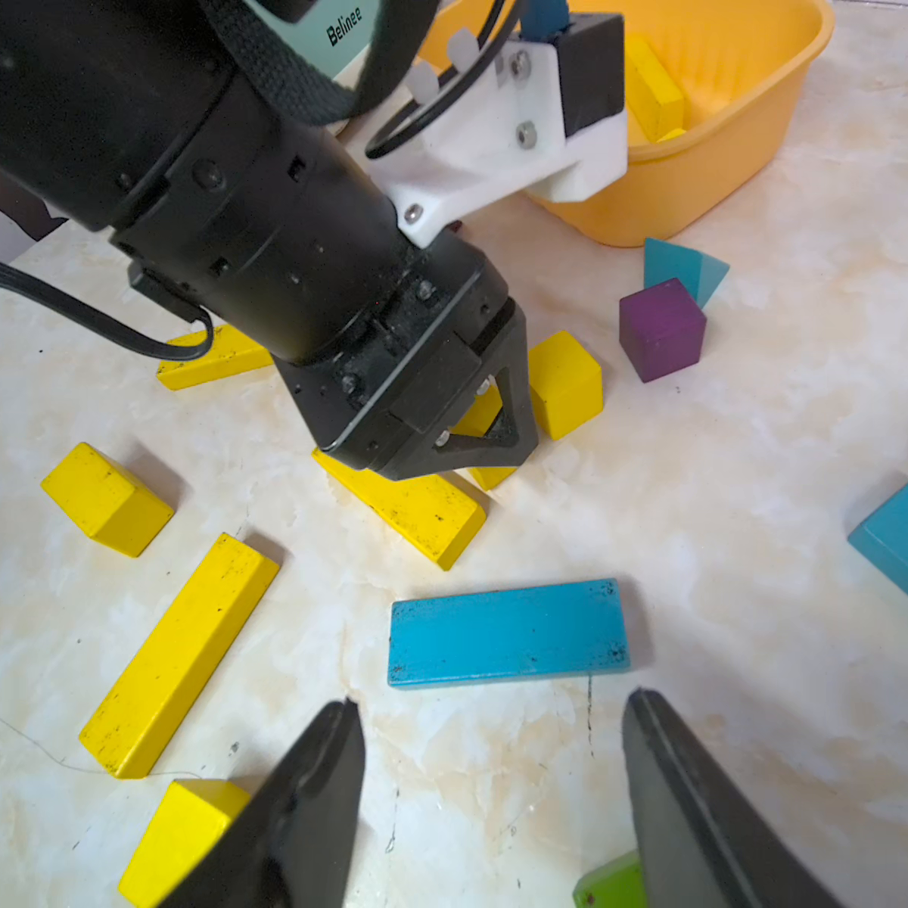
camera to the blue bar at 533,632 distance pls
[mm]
189 mm

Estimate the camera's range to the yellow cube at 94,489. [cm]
25.5 cm

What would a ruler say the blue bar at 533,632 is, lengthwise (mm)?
89 mm

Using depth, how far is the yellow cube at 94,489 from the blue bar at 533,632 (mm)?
228 mm

